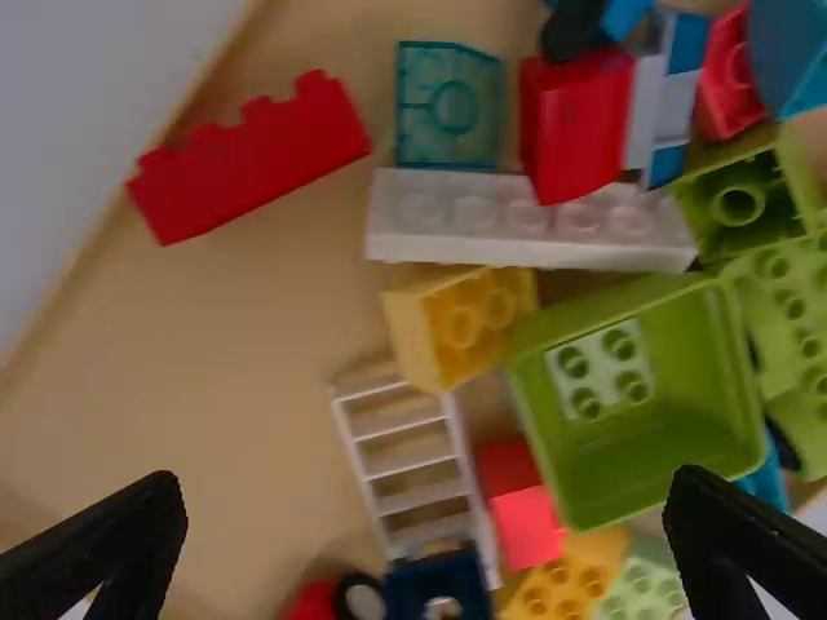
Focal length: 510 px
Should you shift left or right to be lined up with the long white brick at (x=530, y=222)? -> right
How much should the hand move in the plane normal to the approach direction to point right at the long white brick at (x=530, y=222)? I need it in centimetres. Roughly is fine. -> right by 3 / up by 3
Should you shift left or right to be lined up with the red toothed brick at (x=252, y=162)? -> left
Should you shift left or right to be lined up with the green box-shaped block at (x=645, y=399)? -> right
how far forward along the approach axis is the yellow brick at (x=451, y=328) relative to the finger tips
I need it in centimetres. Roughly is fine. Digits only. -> 6
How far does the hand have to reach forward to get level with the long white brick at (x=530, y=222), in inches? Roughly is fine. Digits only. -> 3
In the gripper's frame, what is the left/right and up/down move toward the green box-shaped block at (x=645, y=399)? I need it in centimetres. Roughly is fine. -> right by 7 / down by 3
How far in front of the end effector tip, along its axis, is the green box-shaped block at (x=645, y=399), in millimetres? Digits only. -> 68
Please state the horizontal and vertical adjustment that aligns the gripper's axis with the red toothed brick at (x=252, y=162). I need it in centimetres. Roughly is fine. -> left by 5 / up by 5
